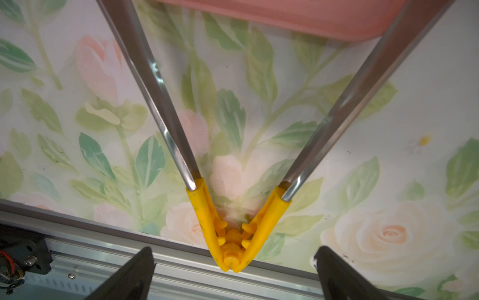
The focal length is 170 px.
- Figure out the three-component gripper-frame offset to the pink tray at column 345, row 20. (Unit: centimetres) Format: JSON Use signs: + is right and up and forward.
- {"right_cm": 6.5, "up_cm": 11.1, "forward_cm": 6.3}
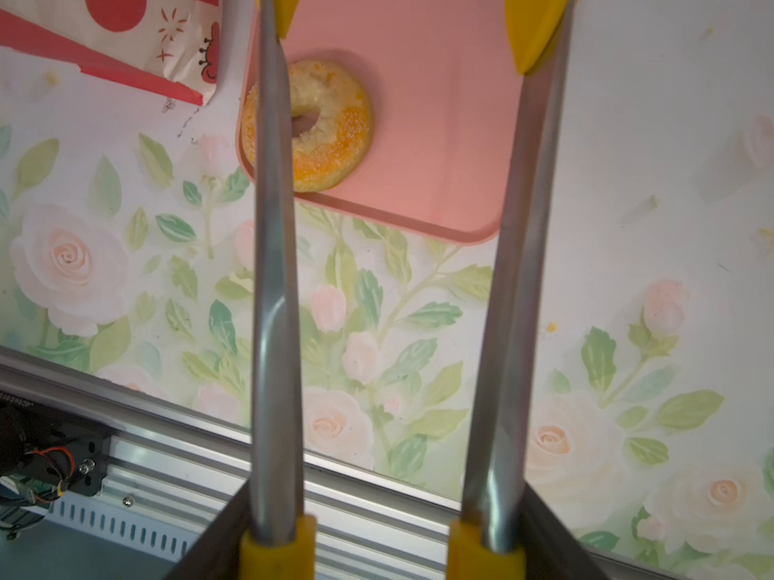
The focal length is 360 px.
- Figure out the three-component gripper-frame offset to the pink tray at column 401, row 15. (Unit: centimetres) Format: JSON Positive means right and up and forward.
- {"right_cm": 1.0, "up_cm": 13.0, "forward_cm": 24.4}
